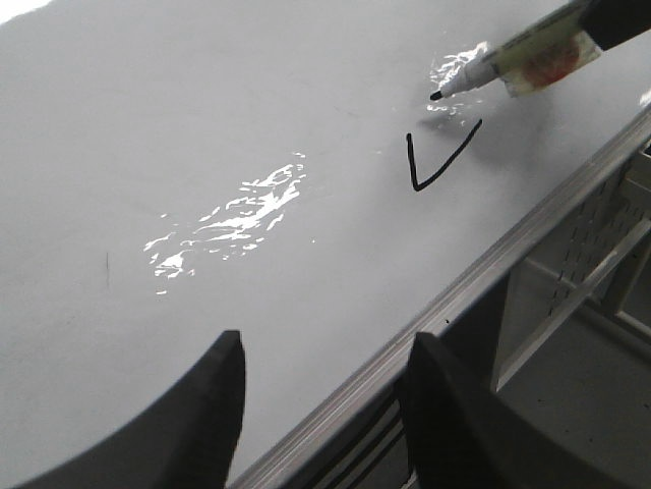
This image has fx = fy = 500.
Query: Quick one: the spot at pixel x=603, y=201 or the spot at pixel x=411, y=115, which is farther out from the camera?
Result: Farther: the spot at pixel x=603, y=201
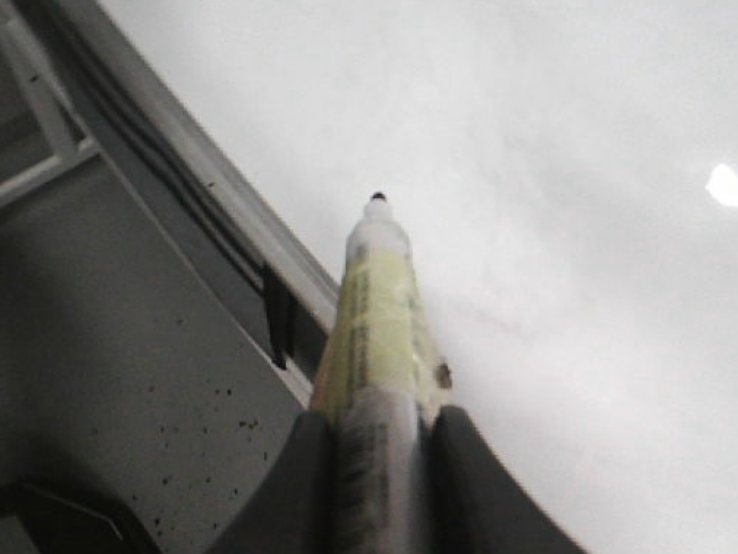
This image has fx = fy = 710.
Query: Quick one: the spot at pixel x=689, y=403 or the spot at pixel x=212, y=318, which is farther out from the camera?
Result: Farther: the spot at pixel x=212, y=318
